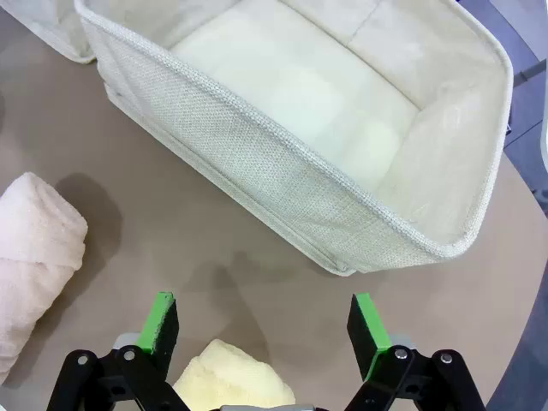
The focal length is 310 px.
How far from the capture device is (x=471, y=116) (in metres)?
0.206

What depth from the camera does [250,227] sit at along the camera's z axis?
249mm

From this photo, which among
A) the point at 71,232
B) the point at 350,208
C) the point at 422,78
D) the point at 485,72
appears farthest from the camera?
the point at 422,78

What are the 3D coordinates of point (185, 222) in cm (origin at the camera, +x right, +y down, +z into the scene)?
(-7.1, 0.7, 23.9)

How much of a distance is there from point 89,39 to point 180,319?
0.214 metres

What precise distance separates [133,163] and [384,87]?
25.2 centimetres

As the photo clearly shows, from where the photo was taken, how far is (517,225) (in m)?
0.318

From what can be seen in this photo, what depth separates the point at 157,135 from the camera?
9.35 inches

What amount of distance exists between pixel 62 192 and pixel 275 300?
7.96 inches

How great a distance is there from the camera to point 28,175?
161 millimetres

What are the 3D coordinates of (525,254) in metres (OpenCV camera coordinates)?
(0.333, 0.056, 0.318)

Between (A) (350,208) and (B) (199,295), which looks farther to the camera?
(B) (199,295)

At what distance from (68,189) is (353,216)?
22.5 cm

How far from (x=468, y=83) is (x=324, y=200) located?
0.208m

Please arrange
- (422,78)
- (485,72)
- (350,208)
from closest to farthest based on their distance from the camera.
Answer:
(350,208)
(485,72)
(422,78)

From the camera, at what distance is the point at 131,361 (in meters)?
0.083

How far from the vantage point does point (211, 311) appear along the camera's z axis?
0.235 metres

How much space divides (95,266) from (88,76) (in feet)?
0.565

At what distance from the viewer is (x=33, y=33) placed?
0.722 ft

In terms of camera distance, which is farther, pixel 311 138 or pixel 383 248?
pixel 311 138

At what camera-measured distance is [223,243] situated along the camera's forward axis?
24.3cm

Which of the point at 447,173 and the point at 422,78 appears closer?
the point at 447,173

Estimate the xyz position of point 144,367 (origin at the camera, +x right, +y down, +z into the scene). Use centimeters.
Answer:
(-4.0, 4.7, 8.1)
